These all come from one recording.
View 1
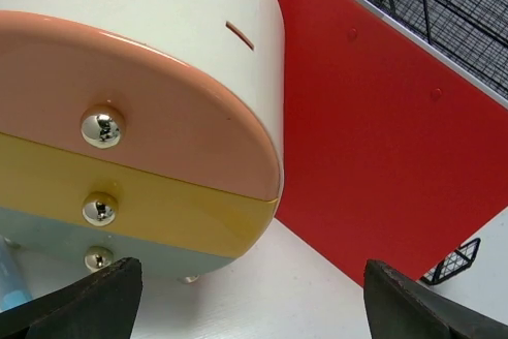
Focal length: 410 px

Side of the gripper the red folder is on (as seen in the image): right
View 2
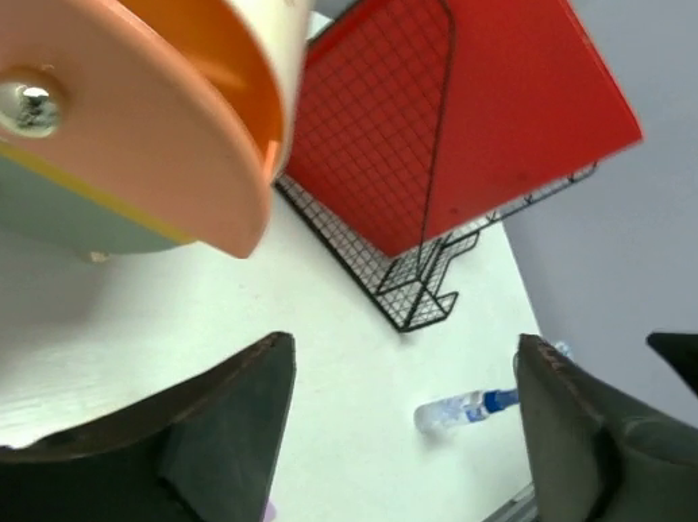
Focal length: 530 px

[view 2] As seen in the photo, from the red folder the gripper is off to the left.
